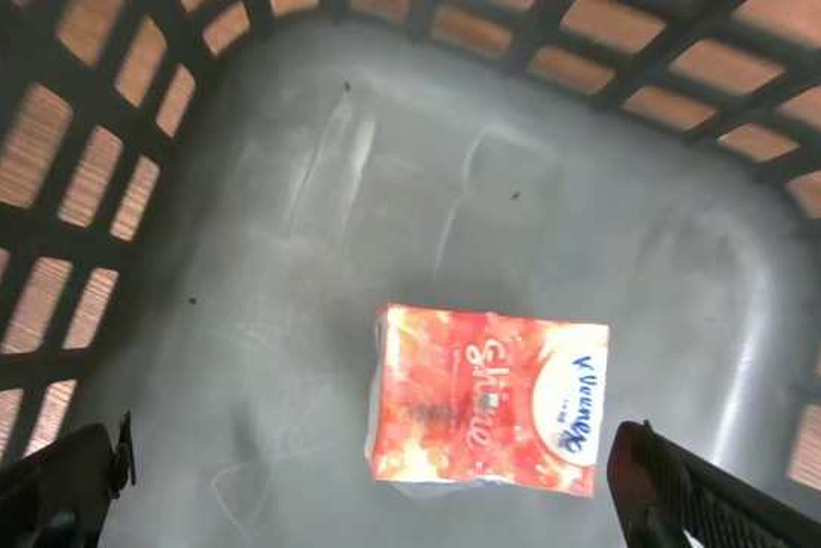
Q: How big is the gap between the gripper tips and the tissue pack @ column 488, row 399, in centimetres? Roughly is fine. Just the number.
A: 6
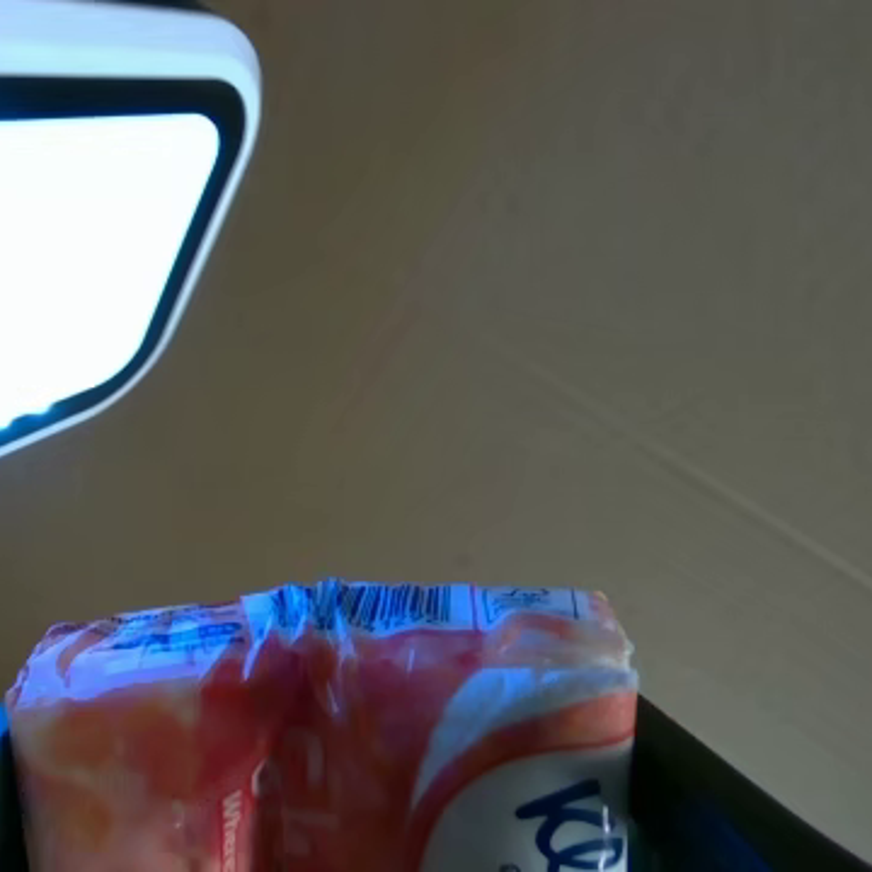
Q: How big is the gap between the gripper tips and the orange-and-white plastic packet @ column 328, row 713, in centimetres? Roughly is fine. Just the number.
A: 2
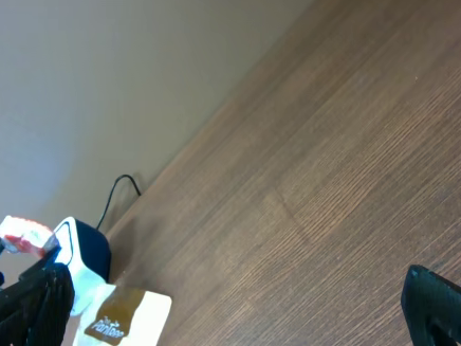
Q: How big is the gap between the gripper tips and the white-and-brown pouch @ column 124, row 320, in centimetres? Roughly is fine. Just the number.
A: 36
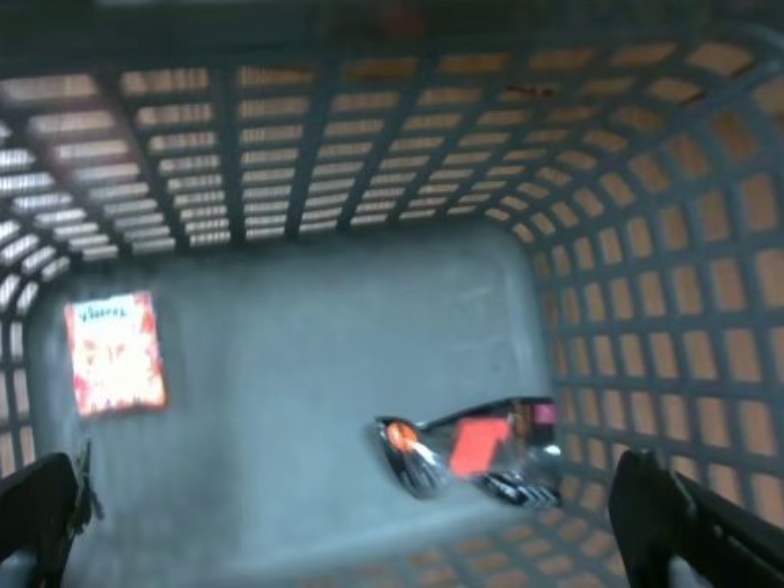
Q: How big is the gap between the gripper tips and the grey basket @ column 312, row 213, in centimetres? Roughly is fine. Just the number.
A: 26
